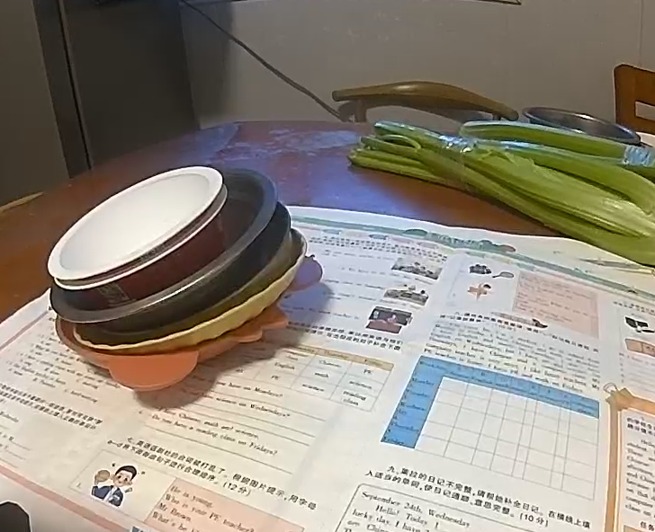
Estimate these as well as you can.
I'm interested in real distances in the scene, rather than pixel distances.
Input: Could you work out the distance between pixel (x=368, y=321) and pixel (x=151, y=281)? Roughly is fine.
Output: 14 cm
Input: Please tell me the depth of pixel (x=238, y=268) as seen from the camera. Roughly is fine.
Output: It's roughly 28 cm from the lens.
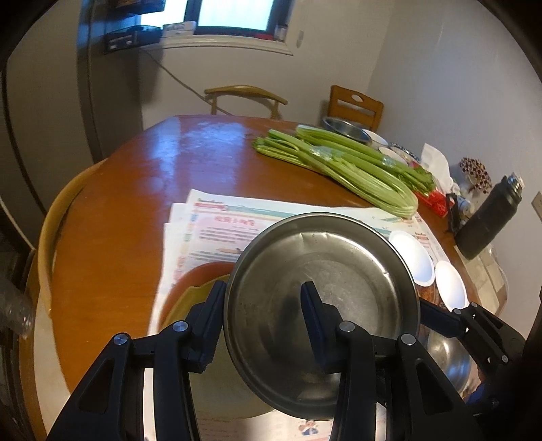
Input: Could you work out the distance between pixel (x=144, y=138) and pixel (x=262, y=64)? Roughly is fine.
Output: 98 cm
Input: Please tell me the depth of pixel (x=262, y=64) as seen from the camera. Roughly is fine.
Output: It's roughly 98 cm from the lens.
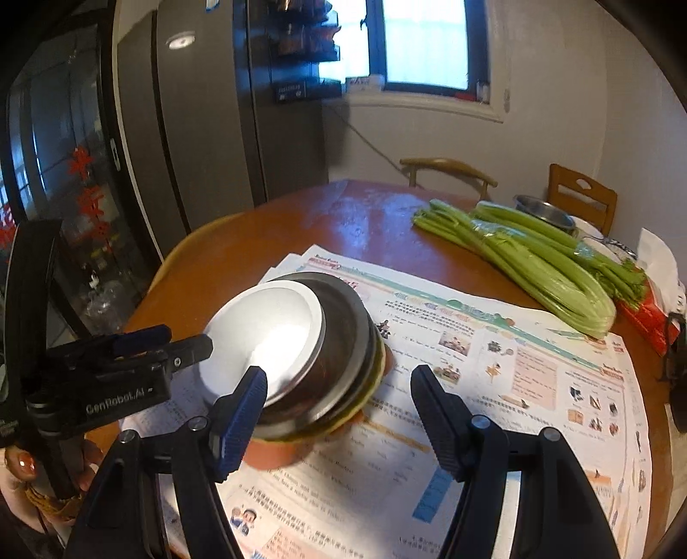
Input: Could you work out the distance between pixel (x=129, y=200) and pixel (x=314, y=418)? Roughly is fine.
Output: 181 cm
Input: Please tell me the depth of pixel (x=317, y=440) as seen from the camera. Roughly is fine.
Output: It's roughly 20 cm from the lens.
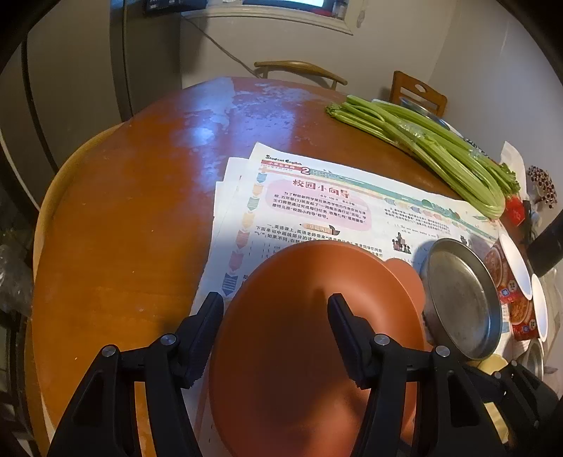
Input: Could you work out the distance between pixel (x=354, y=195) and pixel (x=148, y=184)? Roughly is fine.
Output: 22 cm
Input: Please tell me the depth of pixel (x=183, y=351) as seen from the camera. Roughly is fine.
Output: It's roughly 7 cm from the lens.
